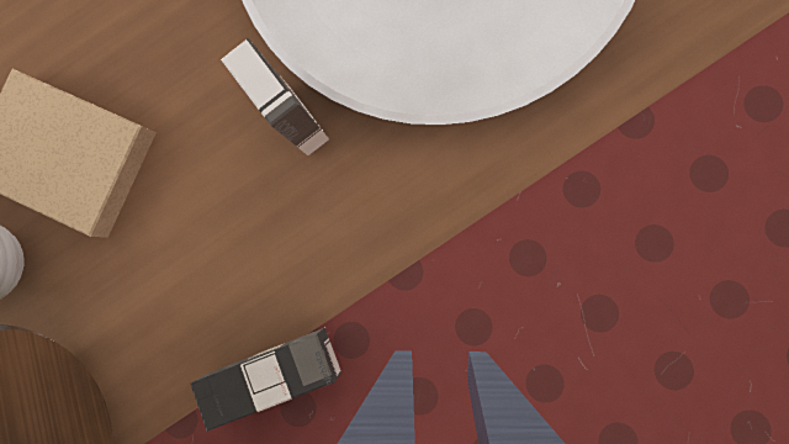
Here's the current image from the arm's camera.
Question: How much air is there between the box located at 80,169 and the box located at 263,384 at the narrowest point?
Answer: 7.7 centimetres

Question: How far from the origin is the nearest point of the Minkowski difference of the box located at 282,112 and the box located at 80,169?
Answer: 5.4 centimetres

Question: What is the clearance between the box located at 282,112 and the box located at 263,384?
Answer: 7.6 centimetres

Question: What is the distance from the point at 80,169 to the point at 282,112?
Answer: 10.9 centimetres

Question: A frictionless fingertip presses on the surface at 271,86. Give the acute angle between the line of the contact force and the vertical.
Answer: 1°

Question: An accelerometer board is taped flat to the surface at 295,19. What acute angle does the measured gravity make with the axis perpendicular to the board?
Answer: 17°

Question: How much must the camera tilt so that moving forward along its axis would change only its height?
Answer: 5°

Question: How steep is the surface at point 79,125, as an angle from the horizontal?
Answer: 0°

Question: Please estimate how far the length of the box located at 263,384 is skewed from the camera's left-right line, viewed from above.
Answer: 21°

